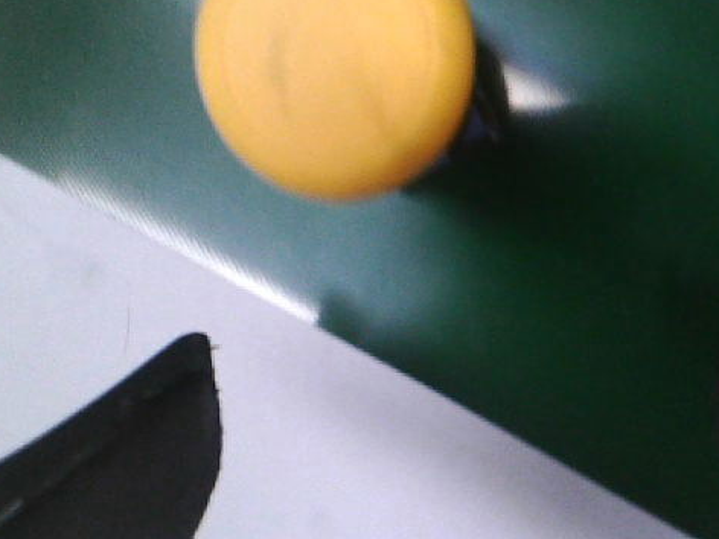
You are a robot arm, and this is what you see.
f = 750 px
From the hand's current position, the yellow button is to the left.
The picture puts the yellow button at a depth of 9.7 centimeters.
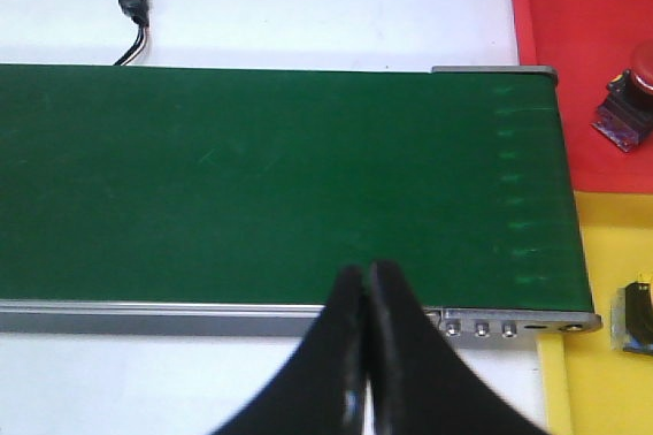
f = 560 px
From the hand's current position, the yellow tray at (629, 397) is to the right.
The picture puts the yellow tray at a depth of 32.5 centimeters.
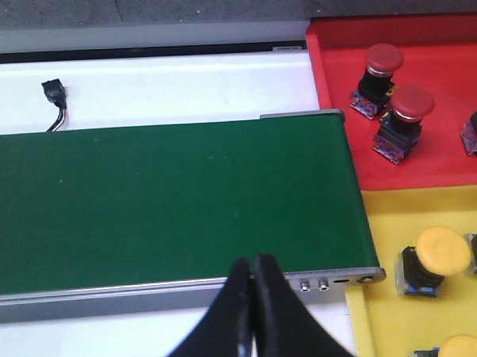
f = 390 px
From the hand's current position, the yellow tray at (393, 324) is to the right.
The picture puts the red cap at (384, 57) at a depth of 39.0 centimeters.
